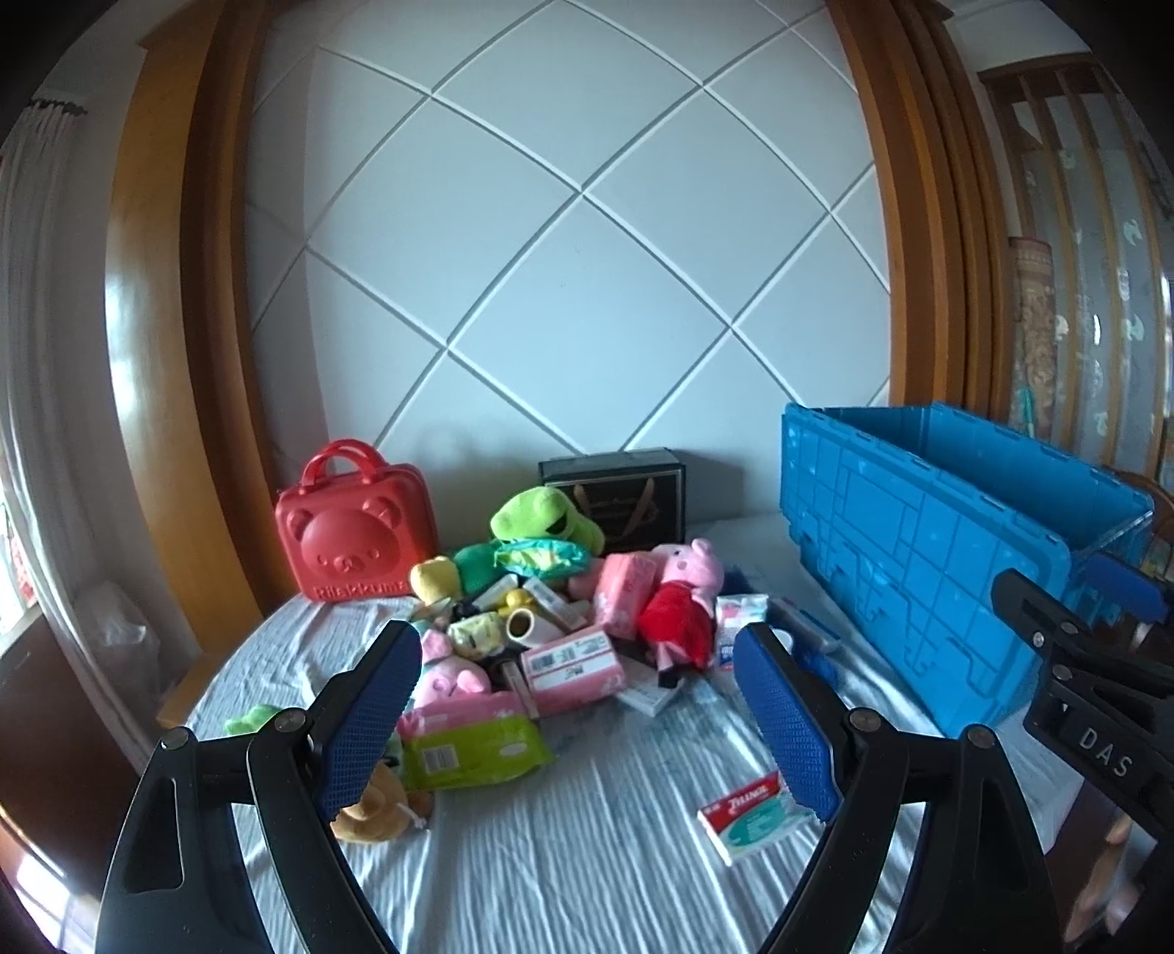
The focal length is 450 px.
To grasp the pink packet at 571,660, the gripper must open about 0.118 m.
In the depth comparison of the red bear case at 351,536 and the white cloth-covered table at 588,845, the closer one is the white cloth-covered table.
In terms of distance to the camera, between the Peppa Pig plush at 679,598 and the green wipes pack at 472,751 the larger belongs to the Peppa Pig plush.
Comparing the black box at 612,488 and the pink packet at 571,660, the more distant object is the black box.
